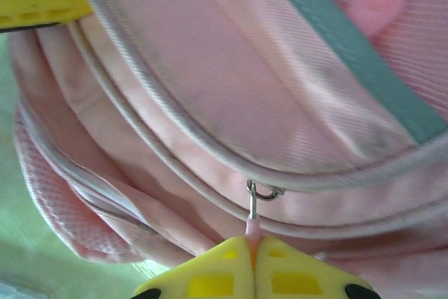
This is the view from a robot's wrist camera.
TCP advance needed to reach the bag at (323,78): 2.2 cm.
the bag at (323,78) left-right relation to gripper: Right.
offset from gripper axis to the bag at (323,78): Right by 2.2 cm, then up by 5.0 cm.
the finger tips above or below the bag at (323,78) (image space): Below.
